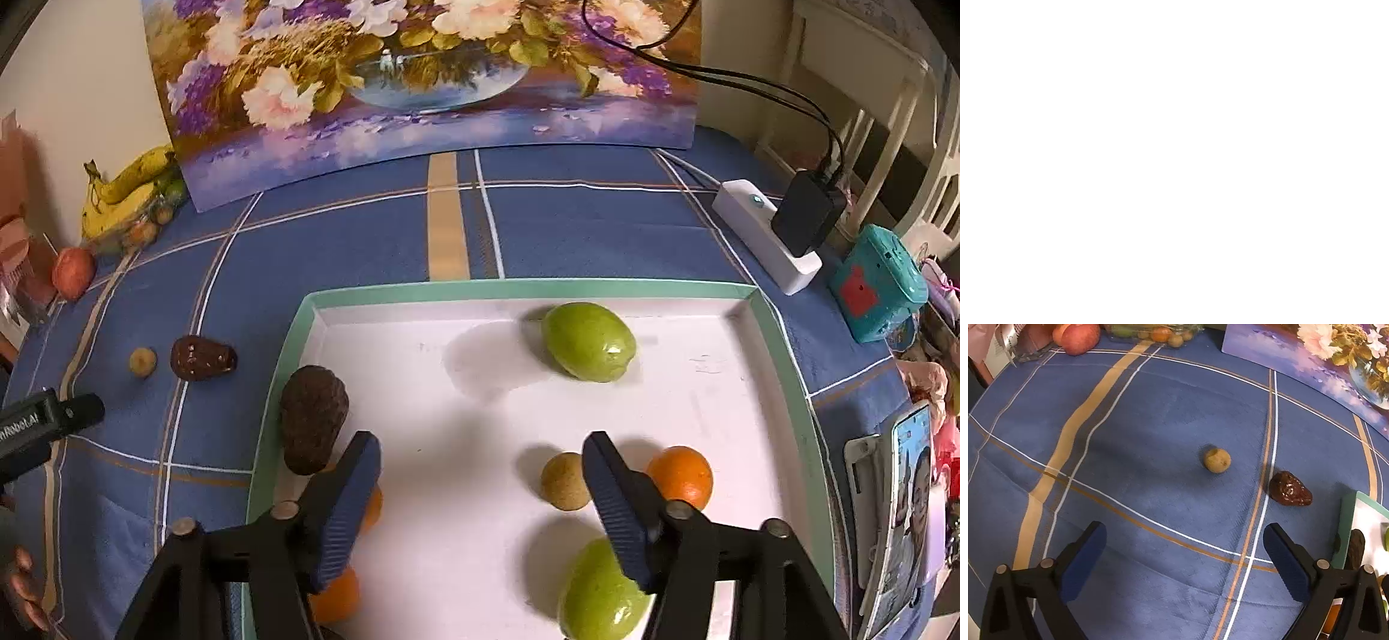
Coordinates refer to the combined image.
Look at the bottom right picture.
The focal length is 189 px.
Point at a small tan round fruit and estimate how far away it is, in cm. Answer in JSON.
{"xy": [1217, 460], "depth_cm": 18.2}
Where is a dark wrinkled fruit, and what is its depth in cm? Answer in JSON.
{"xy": [1289, 489], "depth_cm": 16.5}
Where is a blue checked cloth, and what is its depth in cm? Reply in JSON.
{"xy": [1124, 423], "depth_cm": 21.0}
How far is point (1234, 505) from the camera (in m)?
0.18
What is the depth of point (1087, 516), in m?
0.17
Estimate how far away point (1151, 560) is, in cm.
15.7
